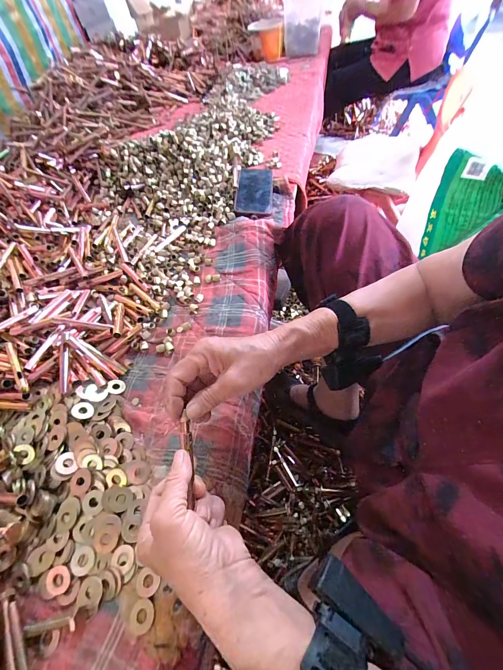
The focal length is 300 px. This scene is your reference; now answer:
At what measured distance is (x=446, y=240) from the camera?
2.214 ft

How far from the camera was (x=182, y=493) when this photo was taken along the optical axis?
24.7 centimetres

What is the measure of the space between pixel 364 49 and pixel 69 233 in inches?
60.33

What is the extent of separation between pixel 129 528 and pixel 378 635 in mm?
242

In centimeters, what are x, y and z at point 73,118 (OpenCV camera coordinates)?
(-45.3, -55.3, 76.5)

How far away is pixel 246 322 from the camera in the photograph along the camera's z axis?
17.89 inches

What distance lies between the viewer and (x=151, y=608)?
278 mm

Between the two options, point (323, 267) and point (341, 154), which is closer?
point (323, 267)

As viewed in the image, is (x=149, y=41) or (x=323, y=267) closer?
(x=323, y=267)

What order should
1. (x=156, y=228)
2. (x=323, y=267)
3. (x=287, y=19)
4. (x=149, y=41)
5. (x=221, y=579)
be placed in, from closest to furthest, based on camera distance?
(x=221, y=579) < (x=323, y=267) < (x=156, y=228) < (x=149, y=41) < (x=287, y=19)

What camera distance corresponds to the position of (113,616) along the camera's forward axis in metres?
0.280

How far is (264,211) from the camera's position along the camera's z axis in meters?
0.586

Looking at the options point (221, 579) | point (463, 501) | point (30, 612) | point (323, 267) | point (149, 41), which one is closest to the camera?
point (221, 579)

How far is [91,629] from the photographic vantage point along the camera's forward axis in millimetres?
277

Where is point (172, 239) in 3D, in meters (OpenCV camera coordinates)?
(-0.153, -0.184, 0.577)

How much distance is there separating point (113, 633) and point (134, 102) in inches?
47.72

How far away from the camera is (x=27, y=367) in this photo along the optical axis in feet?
1.341

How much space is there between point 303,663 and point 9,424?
15.98 inches

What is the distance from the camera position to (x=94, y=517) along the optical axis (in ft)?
1.063

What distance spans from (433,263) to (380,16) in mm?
1462

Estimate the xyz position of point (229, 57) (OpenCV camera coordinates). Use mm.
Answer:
(-85, -1083, 1170)

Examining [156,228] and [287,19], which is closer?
[156,228]

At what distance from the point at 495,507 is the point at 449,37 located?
1.767m
